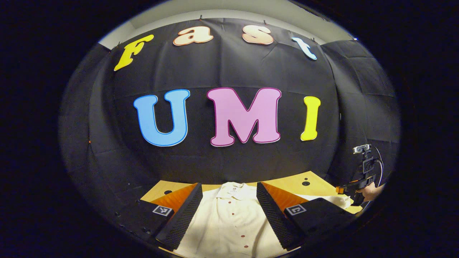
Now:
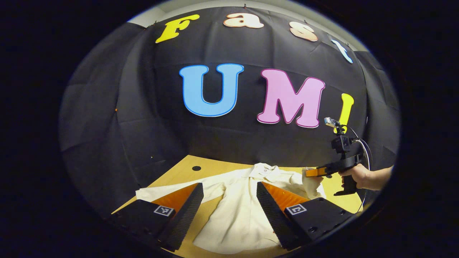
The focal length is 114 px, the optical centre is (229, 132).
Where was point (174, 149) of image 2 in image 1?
[146, 176]
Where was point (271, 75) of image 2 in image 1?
[218, 96]
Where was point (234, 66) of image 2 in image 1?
[180, 92]
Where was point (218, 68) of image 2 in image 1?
[166, 96]
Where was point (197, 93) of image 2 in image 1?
[151, 125]
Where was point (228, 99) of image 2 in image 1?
[180, 127]
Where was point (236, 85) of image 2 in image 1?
[184, 112]
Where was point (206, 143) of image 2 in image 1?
[171, 170]
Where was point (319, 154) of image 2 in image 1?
[289, 166]
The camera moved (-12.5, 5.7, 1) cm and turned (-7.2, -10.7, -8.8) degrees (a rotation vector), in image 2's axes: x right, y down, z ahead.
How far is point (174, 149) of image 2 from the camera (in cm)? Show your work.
In image 1: (146, 176)
Lens distortion: too large to triangulate
Depth ~ 75.6 cm
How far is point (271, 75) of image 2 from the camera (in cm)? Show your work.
In image 1: (218, 96)
Lens distortion: too large to triangulate
Depth ~ 45.4 cm
